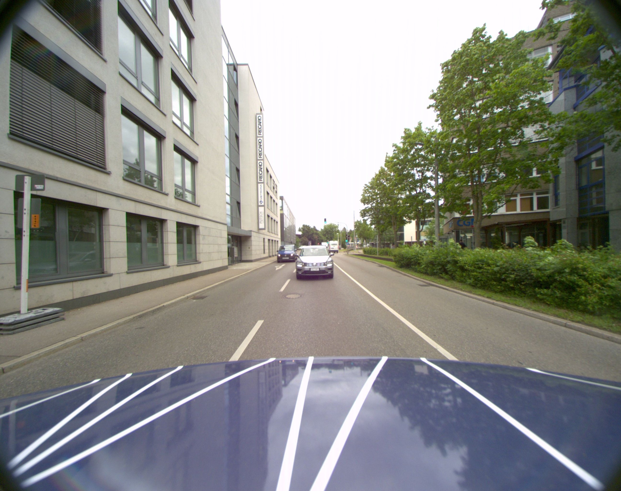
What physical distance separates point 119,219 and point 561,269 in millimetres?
11820

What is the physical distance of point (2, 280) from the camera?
171 inches

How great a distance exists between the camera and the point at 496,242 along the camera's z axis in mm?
17866

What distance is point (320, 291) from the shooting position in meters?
8.23

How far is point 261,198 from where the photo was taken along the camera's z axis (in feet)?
83.1

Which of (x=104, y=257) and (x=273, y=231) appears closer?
(x=104, y=257)

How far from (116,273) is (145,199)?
291 cm

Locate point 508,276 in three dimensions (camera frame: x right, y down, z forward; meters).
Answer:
(5.48, 0.80, 6.08)

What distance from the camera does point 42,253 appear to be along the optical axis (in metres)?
5.18

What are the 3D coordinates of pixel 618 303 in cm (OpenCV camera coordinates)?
(544, 98, 386)

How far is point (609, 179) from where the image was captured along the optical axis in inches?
440

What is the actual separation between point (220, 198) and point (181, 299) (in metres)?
9.18

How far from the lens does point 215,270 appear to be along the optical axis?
13.9m

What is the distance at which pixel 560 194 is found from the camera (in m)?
14.9

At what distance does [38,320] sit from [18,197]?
96.4 inches

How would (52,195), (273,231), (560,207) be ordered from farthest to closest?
(273,231) → (560,207) → (52,195)

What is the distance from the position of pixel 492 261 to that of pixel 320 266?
624 centimetres

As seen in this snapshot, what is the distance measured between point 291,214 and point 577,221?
57263 mm

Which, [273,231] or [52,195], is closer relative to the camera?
[52,195]

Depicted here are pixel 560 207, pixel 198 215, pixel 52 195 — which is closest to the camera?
pixel 52 195

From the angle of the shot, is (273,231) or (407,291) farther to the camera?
(273,231)

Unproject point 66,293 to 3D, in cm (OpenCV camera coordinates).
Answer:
(-612, 113, 545)

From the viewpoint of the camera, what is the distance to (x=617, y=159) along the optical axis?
10.9m
